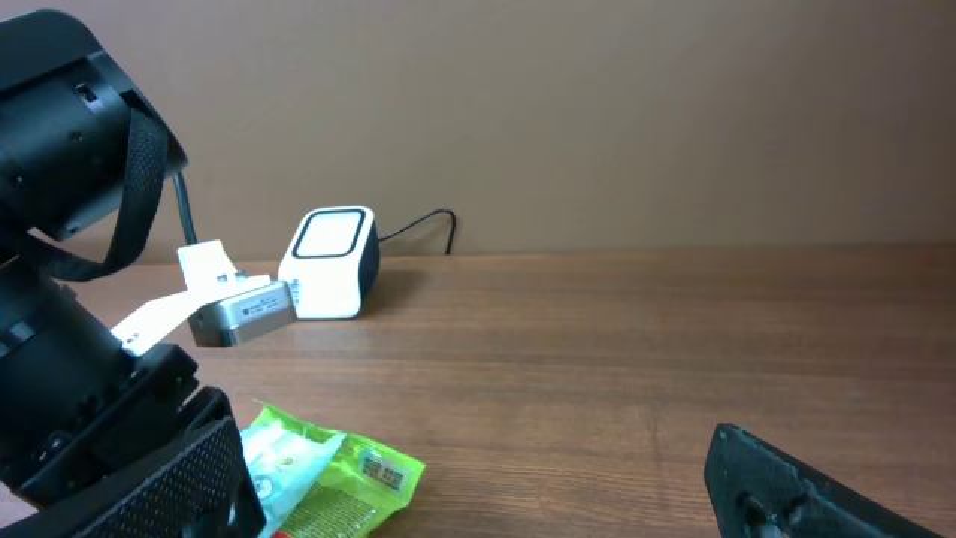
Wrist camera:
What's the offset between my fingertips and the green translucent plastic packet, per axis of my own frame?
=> 6.5 cm to the left, then 16.6 cm down, then 13.1 cm forward
